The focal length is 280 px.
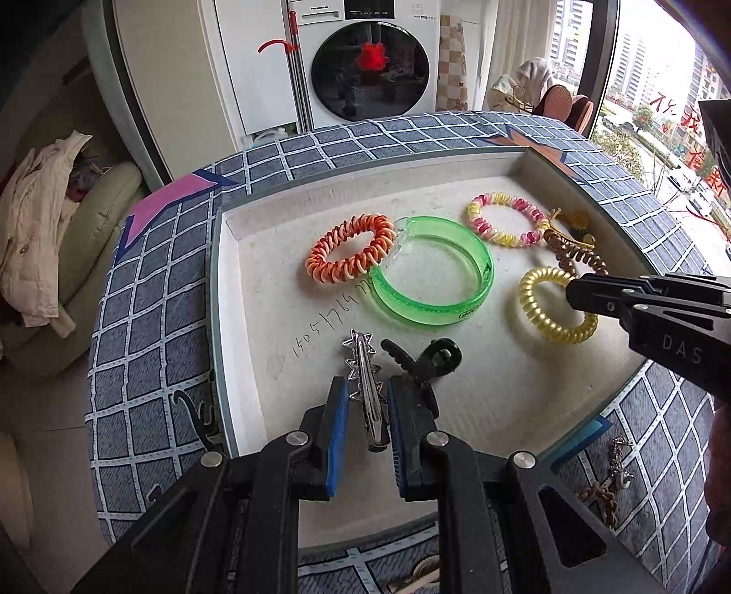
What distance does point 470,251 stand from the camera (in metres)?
0.172

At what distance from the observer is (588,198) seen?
17.5cm

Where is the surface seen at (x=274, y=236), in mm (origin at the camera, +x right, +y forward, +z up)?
(-70, 197, 57)

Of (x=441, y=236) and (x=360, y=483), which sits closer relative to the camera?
(x=360, y=483)

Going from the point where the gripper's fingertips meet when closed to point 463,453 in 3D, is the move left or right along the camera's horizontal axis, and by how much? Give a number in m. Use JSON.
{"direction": "right", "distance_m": 0.027}

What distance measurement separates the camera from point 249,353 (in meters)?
0.151

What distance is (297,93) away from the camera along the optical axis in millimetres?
709

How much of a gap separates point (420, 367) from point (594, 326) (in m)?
0.111

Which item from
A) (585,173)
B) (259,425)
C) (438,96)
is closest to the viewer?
(259,425)

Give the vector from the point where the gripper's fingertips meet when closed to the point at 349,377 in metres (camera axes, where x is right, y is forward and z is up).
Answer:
(-0.009, 0.006, 0.003)

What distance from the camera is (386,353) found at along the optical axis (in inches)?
5.70

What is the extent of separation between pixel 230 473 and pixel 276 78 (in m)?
1.241

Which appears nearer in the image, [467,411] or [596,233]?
[467,411]

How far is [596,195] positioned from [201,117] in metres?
0.972

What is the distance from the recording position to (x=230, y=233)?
0.615ft

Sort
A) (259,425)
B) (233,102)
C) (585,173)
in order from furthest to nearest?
(233,102), (585,173), (259,425)

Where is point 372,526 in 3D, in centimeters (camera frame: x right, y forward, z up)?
(0.2, 10.2, -9.8)

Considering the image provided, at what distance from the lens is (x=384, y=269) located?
0.566ft

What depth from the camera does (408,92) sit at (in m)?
0.937

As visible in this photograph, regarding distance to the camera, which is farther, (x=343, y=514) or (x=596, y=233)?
(x=596, y=233)

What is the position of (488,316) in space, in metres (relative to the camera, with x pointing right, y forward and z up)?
(0.070, 0.154, -0.002)

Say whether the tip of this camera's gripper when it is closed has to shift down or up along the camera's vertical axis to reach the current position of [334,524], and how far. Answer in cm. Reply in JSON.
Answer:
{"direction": "down", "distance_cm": 6.3}

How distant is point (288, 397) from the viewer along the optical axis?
0.448ft

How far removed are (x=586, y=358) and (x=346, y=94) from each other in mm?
1203

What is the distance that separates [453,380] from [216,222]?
17.7cm

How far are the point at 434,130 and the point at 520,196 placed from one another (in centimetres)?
15.9

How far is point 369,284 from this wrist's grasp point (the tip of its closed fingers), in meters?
0.063
